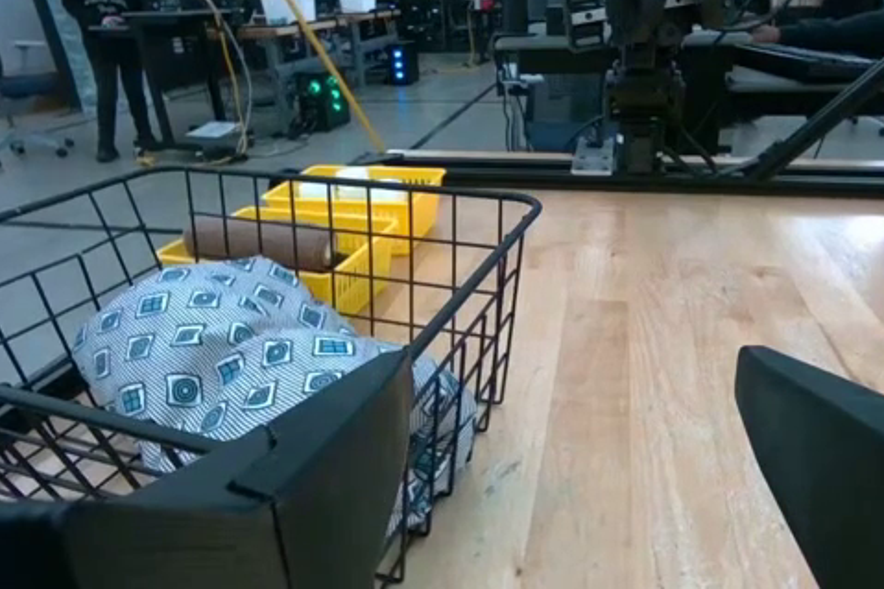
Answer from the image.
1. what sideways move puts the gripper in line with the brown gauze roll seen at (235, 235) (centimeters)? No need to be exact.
23 centimeters to the left
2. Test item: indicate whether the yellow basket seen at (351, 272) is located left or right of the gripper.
Left
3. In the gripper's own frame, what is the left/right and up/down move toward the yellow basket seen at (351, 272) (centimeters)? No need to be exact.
14 centimeters to the left and 11 centimeters down
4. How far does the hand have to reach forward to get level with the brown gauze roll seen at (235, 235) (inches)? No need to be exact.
13 inches
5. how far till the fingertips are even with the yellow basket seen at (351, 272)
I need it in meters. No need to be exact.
0.33 meters
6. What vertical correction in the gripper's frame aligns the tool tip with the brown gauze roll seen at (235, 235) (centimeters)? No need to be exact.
8 centimeters down
